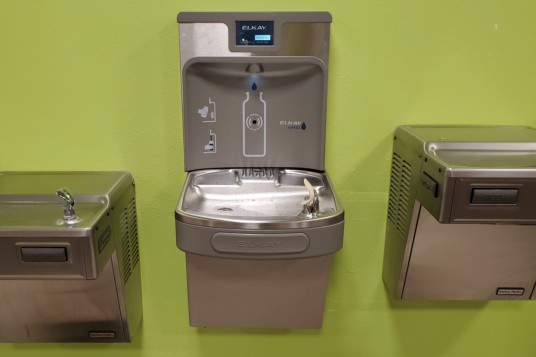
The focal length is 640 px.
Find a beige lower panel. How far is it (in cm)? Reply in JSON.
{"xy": [257, 292], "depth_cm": 199.6}
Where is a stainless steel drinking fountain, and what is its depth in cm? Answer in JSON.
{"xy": [257, 169], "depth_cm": 202.5}
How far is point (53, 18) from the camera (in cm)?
193.5
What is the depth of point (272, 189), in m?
1.982
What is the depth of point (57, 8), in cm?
192.7
